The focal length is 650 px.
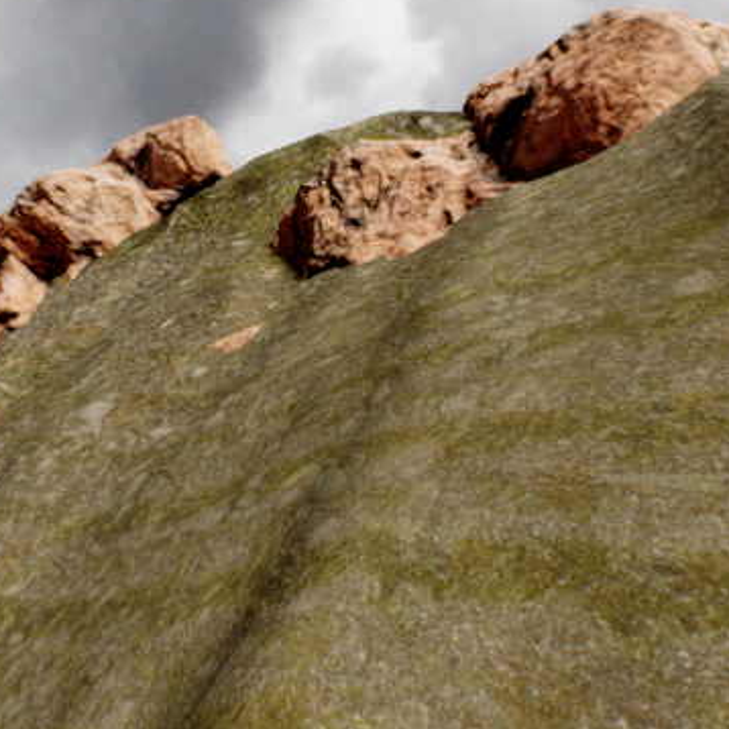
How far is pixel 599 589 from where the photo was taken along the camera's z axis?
8.73 metres

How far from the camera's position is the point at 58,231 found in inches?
2377

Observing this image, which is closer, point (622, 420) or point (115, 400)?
point (622, 420)

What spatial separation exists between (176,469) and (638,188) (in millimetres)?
16278

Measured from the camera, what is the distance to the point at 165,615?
521 inches

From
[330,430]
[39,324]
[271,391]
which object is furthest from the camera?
[39,324]

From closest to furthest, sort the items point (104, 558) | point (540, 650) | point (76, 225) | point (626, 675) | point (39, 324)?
point (626, 675), point (540, 650), point (104, 558), point (39, 324), point (76, 225)

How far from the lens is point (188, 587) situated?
13.7 m

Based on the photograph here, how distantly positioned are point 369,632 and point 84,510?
15.5m

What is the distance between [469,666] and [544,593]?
1.35m

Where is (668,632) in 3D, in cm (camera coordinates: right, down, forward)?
(323, 282, 792)

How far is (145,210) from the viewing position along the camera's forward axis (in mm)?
61983

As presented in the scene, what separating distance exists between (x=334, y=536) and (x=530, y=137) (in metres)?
23.6

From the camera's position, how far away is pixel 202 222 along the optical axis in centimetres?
5363

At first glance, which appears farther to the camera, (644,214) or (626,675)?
(644,214)

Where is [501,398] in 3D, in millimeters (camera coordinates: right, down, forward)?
(2630, 565, 13398)

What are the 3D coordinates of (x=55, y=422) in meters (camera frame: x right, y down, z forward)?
(-13.79, 2.49, 28.26)

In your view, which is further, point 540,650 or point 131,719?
point 131,719

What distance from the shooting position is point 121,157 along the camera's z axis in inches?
2544

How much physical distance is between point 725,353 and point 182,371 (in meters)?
22.3

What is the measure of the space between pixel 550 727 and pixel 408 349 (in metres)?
10.7

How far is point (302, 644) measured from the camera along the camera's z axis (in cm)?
945

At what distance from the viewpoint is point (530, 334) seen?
15230 millimetres
